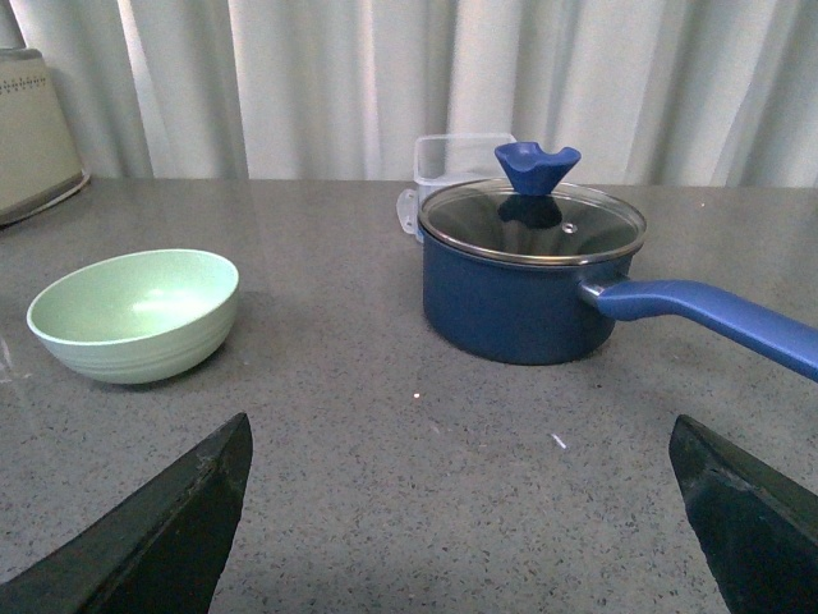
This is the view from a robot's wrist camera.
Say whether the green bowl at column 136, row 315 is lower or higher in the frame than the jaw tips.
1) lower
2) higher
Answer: 2
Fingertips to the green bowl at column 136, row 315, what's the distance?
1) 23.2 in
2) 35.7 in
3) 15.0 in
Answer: 3
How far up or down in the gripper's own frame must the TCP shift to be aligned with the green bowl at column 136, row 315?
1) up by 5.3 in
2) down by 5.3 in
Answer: 2
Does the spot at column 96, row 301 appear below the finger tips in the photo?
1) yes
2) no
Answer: 2
